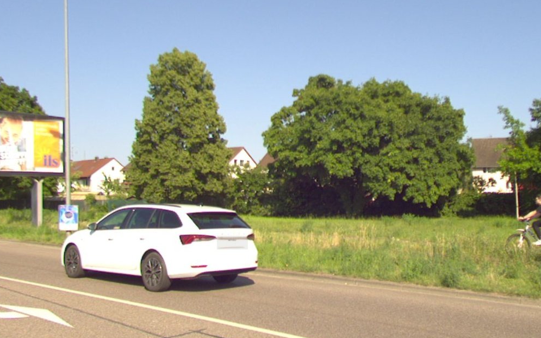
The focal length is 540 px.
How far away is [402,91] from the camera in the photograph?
38.1 metres

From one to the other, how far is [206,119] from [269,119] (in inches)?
273

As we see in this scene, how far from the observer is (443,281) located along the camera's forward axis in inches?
357

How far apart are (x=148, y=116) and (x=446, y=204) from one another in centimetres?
2677

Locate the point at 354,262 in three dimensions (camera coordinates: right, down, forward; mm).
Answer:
(1635, 1756, 10355)

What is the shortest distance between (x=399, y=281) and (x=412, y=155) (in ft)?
92.4

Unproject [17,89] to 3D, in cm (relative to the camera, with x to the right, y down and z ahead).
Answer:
(-2767, -842, 6127)

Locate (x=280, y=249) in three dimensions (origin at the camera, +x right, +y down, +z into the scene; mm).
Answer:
(170, 1204, 8357)

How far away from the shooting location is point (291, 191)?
160 ft

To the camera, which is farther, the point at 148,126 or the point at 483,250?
the point at 148,126

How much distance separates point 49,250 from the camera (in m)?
18.1

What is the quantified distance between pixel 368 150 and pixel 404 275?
28627 millimetres

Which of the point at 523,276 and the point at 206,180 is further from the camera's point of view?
the point at 206,180

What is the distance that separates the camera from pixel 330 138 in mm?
35590

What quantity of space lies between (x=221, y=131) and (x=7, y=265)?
37748 millimetres

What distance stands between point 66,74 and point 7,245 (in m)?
6.45

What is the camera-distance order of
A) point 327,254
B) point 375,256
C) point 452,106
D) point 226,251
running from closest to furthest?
point 226,251 → point 375,256 → point 327,254 → point 452,106

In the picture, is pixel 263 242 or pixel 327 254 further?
pixel 327 254

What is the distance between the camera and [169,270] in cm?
873

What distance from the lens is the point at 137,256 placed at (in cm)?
937

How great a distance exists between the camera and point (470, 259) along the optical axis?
1101 centimetres

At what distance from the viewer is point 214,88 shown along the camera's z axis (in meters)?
52.2

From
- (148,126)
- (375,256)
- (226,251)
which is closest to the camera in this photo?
(226,251)
